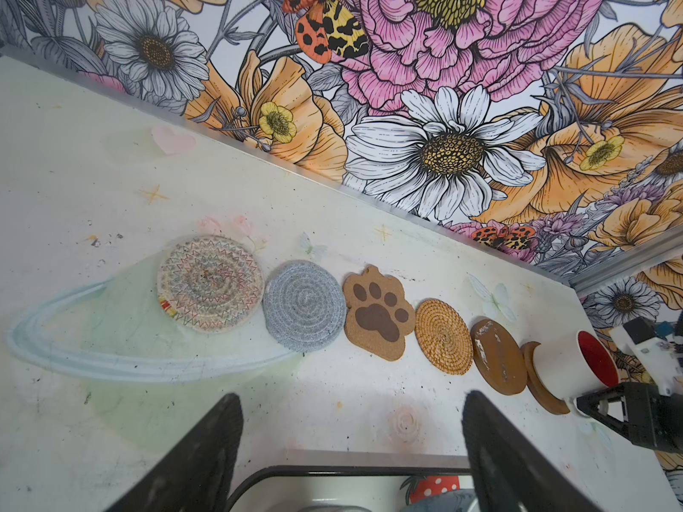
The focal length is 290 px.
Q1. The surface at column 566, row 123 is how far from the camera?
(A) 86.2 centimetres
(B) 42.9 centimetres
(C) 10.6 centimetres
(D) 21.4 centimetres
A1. (B) 42.9 centimetres

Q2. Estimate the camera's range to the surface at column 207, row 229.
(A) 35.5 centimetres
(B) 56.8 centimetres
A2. (A) 35.5 centimetres

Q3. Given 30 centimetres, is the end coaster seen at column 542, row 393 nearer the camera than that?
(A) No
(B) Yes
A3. (A) No

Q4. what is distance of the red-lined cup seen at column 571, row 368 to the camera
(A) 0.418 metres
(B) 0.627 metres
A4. (A) 0.418 metres

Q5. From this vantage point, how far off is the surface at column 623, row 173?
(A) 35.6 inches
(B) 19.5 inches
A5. (B) 19.5 inches

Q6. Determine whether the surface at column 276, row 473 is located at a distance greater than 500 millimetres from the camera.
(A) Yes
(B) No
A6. (B) No

